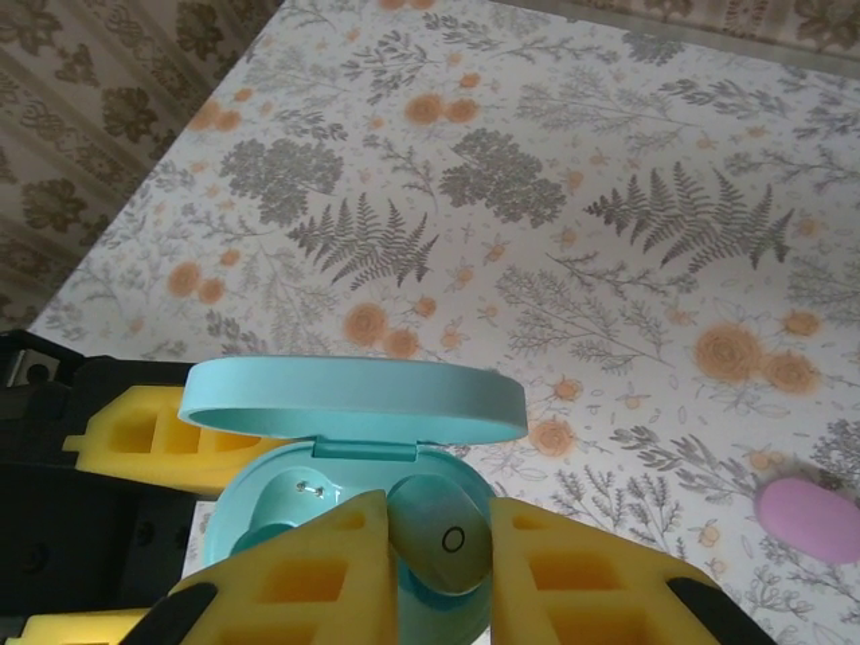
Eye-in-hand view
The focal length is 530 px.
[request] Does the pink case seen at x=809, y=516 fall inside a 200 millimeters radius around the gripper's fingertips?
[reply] no
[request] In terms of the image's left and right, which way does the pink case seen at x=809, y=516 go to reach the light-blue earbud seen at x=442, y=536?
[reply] left
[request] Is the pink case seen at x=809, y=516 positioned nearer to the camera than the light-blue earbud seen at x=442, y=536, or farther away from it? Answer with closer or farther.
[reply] farther
